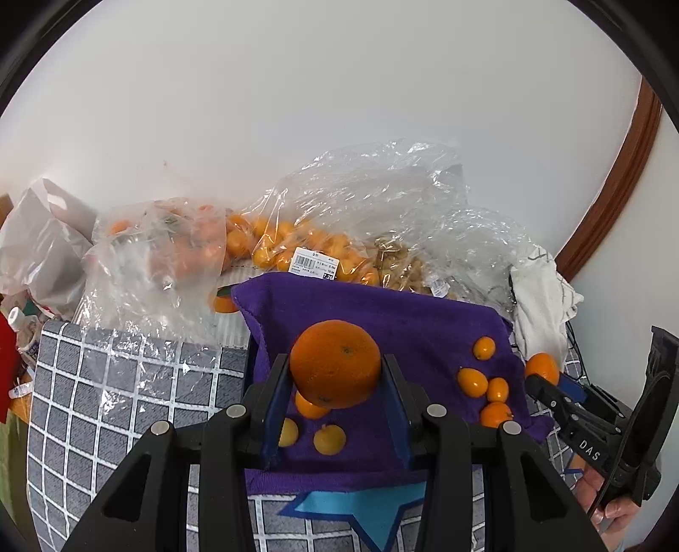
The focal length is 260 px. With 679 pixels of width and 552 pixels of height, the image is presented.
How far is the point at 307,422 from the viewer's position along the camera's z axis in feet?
0.716

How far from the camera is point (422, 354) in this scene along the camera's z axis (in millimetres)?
298

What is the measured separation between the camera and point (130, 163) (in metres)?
0.269

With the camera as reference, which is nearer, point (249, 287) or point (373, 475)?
point (373, 475)

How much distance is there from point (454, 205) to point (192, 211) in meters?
0.370

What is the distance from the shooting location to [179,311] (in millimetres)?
238

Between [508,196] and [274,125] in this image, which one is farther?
[508,196]

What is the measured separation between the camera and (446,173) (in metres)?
0.337

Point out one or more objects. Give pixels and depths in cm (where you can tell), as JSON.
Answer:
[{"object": "purple towel", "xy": [382, 323], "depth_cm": 31.1}, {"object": "white bag", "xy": [38, 250]}]

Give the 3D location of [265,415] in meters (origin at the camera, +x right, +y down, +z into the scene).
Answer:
(-0.022, 0.038, 0.075)

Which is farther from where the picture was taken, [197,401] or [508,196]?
[508,196]

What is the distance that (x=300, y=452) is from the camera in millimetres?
199

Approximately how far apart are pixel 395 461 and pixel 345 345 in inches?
7.10

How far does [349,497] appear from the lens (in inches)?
7.21

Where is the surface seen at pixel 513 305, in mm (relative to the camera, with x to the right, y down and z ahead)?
(321, 19, 392)

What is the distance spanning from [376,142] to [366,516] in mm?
434

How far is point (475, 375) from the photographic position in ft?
0.866

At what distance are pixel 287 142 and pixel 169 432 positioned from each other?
343 millimetres
